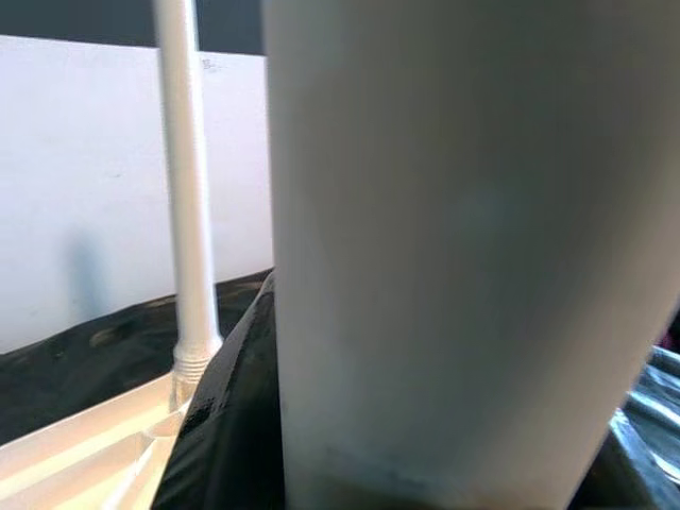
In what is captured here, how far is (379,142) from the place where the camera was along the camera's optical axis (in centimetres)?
4.4

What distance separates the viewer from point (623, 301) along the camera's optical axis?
4.8cm

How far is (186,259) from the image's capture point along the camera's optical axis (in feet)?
1.273

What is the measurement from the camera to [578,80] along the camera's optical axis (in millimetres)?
39

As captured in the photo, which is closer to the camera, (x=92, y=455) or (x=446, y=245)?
(x=446, y=245)

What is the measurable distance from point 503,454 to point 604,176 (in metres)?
0.038

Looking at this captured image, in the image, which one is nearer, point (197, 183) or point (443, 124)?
point (443, 124)

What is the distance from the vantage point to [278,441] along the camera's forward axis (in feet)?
0.209

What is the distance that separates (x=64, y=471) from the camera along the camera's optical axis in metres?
0.358

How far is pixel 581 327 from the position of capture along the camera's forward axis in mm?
48

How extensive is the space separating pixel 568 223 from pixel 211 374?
0.056 meters

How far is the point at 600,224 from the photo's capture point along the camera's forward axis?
1.70 inches

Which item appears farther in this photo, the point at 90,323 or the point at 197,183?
the point at 90,323

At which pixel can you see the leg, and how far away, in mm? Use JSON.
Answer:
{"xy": [468, 255], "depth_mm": 45}

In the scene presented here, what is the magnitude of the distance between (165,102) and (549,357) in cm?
39.3

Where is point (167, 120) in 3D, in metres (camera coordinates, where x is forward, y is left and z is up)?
(0.371, 0.156, 0.116)

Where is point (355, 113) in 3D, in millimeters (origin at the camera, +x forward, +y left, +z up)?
(44, -1, 15)
